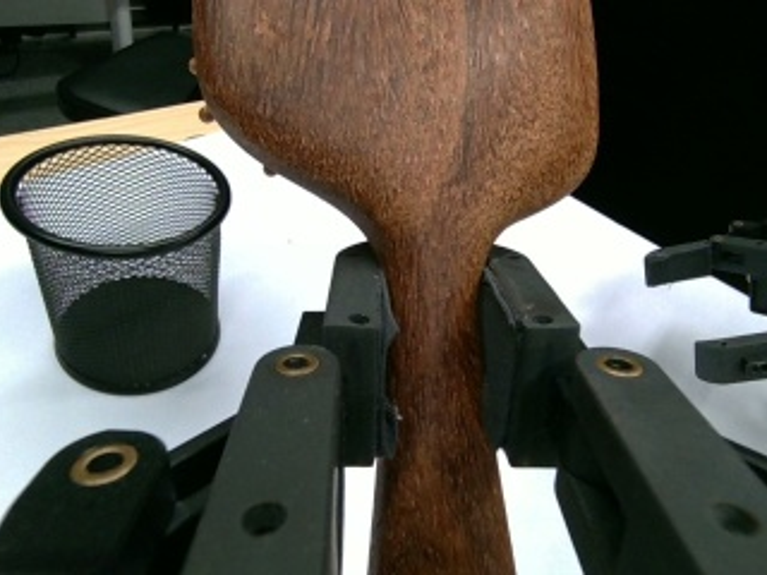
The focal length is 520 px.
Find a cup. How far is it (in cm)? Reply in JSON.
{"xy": [116, 200], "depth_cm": 25.5}
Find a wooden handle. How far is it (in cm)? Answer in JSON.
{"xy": [408, 101], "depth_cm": 8.9}
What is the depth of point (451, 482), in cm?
8.4
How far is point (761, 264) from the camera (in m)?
0.306
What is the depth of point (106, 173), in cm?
25.0
